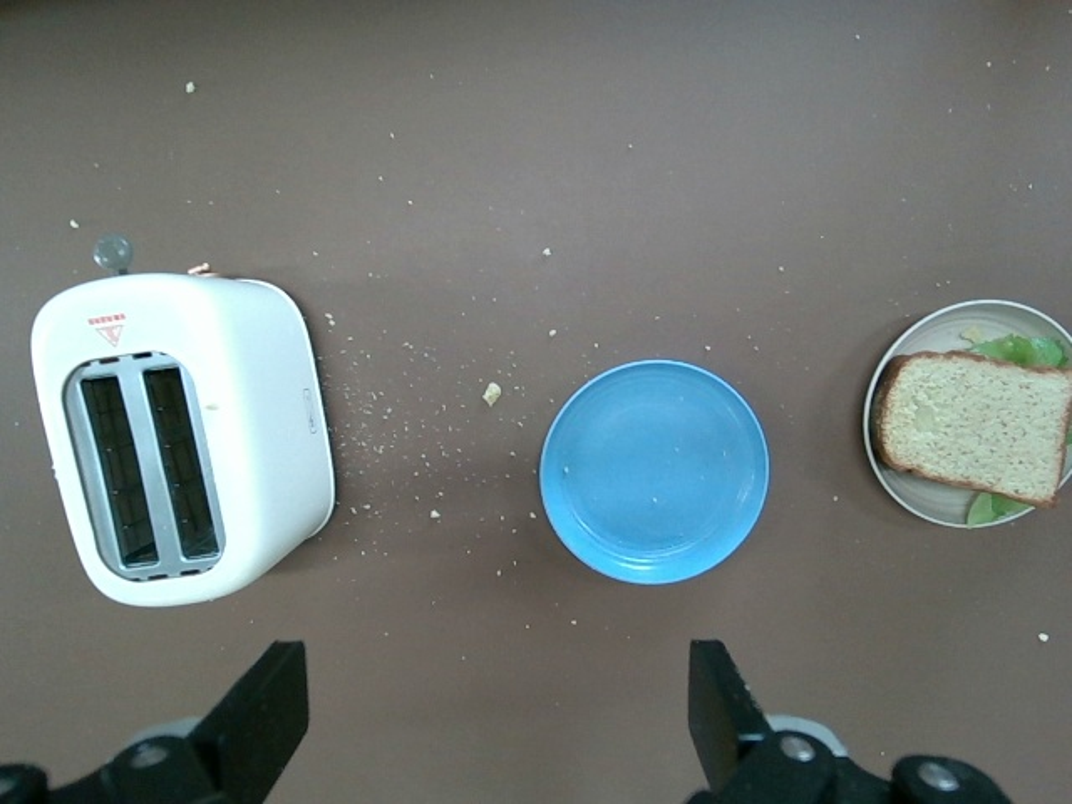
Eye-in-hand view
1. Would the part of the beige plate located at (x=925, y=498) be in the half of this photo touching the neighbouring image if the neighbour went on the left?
no
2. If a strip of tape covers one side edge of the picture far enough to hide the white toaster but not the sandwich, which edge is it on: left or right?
left
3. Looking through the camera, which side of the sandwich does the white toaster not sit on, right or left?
right
